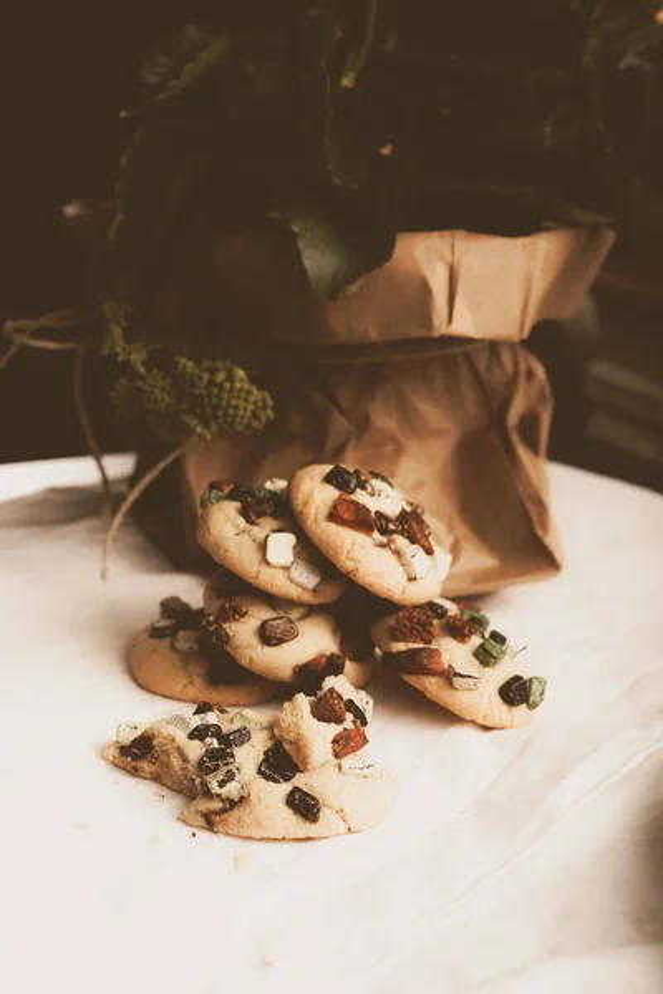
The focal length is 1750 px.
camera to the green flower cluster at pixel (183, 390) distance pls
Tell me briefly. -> The green flower cluster at pixel (183, 390) is at a depth of 77 cm.
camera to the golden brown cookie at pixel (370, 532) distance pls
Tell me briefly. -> The golden brown cookie at pixel (370, 532) is at a depth of 70 cm.
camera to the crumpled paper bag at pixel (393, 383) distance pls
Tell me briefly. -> The crumpled paper bag at pixel (393, 383) is at a depth of 80 cm.
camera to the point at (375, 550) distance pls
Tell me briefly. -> The point at (375, 550) is at a depth of 70 cm.
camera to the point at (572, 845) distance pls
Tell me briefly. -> The point at (572, 845) is at a depth of 63 cm.
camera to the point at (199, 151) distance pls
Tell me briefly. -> The point at (199, 151) is at a depth of 77 cm.
